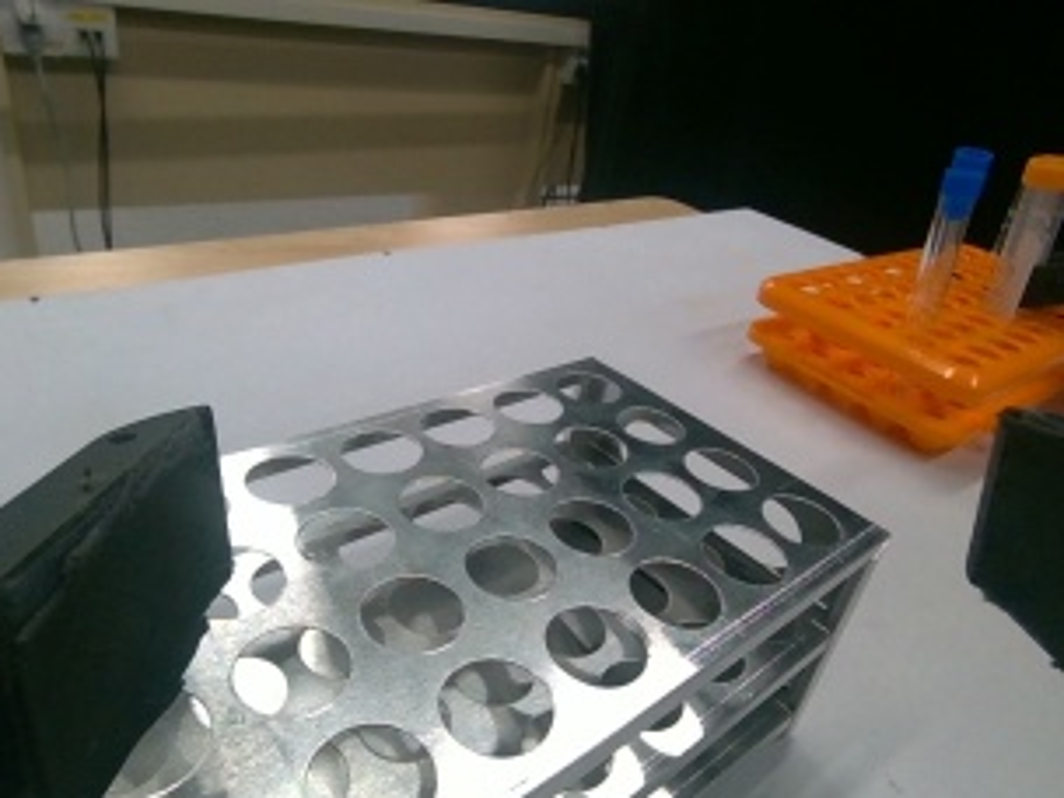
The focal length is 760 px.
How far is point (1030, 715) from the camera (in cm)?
23.8
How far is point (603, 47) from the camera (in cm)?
149.6
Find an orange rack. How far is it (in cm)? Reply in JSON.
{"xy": [922, 376], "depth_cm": 34.6}
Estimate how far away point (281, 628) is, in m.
0.131
